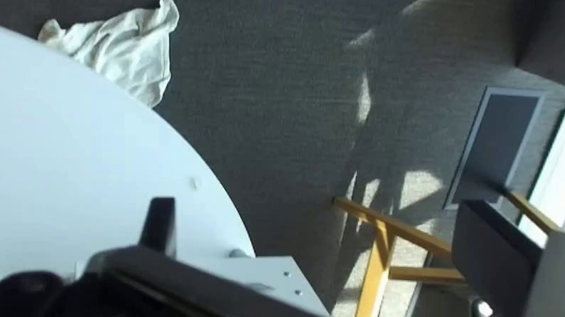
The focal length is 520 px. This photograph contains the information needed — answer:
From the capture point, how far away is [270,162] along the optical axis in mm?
1486

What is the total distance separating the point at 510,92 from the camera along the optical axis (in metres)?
1.680

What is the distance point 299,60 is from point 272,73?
0.265ft

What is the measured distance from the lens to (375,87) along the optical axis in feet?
4.917

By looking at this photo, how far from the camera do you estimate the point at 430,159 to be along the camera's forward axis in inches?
66.17

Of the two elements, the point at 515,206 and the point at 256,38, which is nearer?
the point at 256,38

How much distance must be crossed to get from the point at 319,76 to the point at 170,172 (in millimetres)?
895

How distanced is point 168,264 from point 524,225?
1915mm

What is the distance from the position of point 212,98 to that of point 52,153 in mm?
832

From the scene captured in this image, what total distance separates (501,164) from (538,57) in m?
0.380

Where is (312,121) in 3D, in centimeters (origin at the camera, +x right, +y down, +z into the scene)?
(7.9, -10.4, 147.3)

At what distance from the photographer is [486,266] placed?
5.92 inches

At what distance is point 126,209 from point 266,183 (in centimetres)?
93.0

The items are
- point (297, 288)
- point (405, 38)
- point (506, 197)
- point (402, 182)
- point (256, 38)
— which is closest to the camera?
point (297, 288)

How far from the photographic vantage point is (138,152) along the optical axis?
0.565m

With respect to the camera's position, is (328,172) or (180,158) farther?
(328,172)

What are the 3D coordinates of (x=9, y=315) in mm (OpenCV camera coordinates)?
(-53, 31, 98)

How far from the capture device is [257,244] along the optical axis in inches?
62.84

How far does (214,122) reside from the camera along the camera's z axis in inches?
54.23

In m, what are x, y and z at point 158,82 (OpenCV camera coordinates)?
(-0.307, -0.188, 1.267)

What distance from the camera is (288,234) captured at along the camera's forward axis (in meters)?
1.613

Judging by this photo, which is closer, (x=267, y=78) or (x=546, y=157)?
(x=267, y=78)

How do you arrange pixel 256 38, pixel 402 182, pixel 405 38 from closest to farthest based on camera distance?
pixel 256 38, pixel 405 38, pixel 402 182
